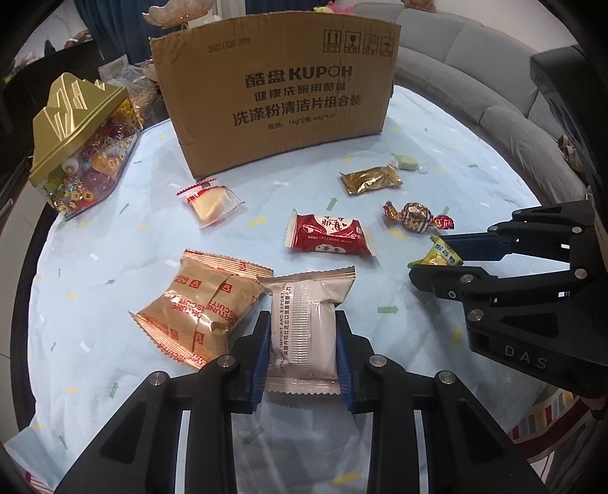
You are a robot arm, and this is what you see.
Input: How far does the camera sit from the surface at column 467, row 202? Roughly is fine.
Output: 196 mm
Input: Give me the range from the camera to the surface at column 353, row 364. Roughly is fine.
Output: 77 mm
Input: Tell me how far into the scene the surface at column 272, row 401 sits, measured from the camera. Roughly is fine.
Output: 116 mm
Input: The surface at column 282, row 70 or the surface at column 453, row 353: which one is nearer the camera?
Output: the surface at column 453, row 353
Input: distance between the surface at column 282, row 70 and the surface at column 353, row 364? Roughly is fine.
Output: 213 mm
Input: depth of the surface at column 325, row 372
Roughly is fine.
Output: 92 mm
